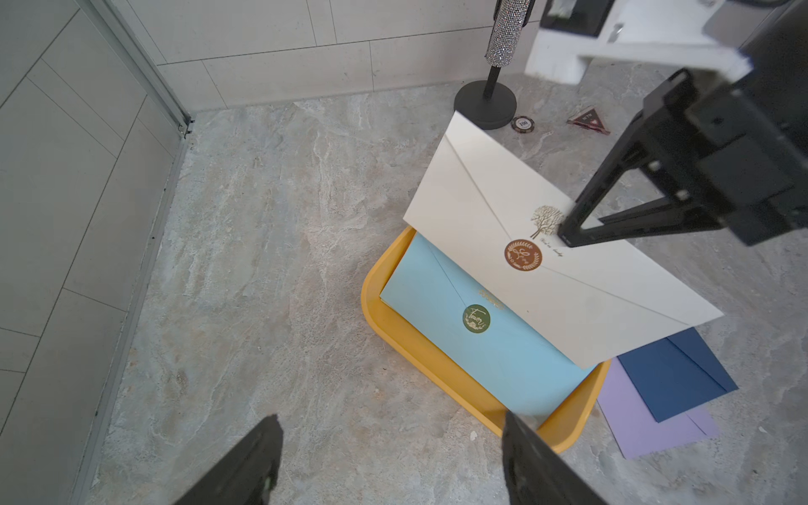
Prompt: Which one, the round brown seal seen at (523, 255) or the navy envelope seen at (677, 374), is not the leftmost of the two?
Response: the navy envelope

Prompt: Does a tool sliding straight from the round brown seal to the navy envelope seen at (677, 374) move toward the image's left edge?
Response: no

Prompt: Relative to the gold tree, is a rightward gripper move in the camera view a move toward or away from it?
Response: toward

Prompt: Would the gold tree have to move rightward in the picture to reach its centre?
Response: no

